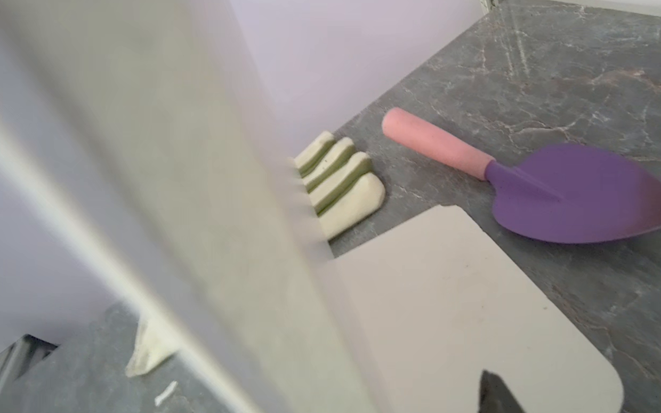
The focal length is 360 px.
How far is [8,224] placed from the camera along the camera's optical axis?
0.43 metres

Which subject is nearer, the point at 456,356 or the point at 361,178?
the point at 456,356

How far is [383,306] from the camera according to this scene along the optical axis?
22.3 cm

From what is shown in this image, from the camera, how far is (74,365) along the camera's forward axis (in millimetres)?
420

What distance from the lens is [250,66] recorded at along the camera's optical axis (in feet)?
1.35

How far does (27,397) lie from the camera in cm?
43.2

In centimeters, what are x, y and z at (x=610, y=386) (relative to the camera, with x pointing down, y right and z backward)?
(7.0, 11.6, -13.2)

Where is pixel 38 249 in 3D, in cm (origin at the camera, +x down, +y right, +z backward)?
(4.2, -30.0, -44.9)

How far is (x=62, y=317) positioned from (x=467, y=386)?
0.51 metres

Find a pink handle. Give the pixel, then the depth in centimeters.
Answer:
(436, 143), 26.2 centimeters

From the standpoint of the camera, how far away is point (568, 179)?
0.635ft

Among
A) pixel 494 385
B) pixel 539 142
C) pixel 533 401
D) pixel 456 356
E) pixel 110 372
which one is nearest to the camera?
pixel 494 385

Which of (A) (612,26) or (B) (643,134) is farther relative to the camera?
(A) (612,26)

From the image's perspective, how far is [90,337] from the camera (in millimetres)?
439

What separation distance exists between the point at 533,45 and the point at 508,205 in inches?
7.23

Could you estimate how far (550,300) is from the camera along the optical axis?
0.548 feet

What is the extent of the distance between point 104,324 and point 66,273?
7.8cm

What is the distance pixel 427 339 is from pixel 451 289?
3.0 centimetres
